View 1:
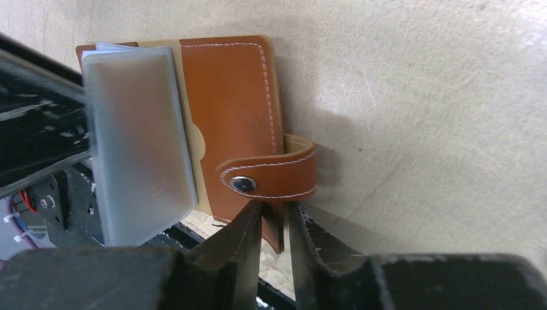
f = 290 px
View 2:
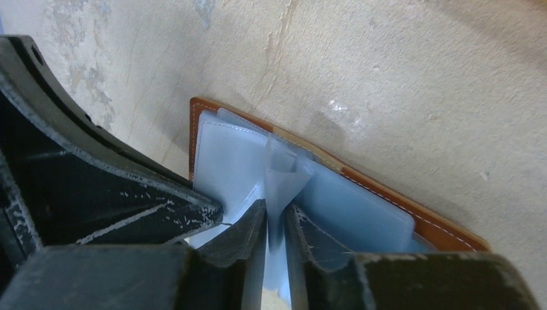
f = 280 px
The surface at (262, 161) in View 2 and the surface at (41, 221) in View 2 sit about 9.4 cm from each other.
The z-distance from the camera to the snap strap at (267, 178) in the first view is 12.3 cm.
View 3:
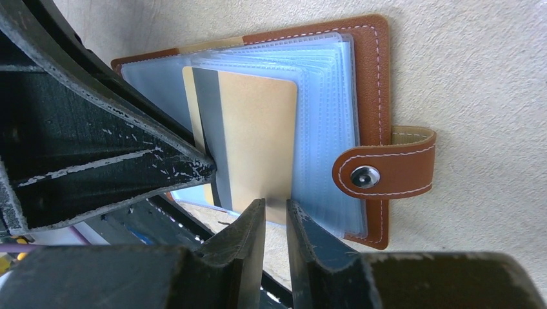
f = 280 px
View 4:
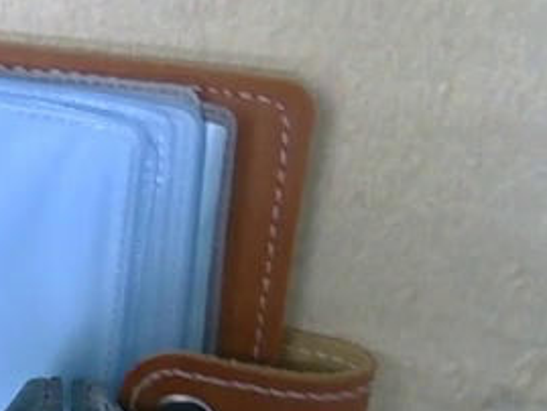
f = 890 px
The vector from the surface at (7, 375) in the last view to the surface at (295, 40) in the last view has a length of 7.2 cm.
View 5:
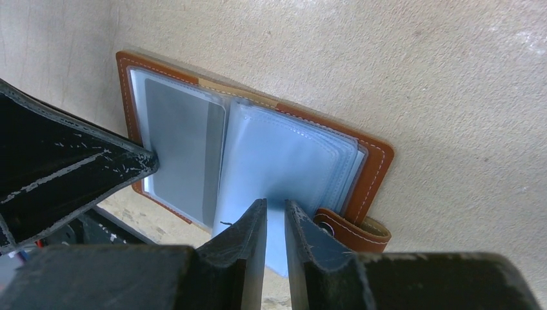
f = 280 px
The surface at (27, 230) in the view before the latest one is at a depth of 13.6 cm.
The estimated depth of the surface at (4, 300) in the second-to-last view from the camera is 14.0 cm.
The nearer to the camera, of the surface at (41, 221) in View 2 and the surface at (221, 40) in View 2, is the surface at (41, 221) in View 2.
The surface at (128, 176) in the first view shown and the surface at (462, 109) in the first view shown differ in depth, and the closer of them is the surface at (462, 109) in the first view shown.
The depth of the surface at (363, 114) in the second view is 11.5 cm.
